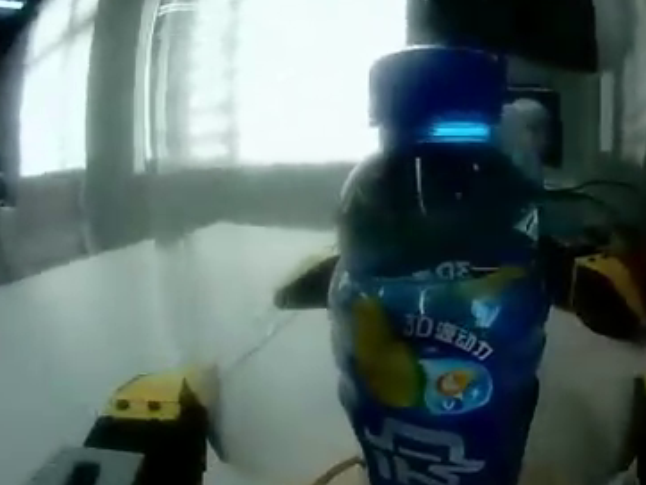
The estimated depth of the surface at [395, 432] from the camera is 10 cm.
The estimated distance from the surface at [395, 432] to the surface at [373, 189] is 7 cm.
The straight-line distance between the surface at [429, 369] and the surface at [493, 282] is 3 cm.
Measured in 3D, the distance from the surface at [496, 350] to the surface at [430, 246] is 3 cm.
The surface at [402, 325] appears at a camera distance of 9 cm.
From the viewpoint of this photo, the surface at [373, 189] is 10 cm away.
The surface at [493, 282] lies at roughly 8 cm from the camera.
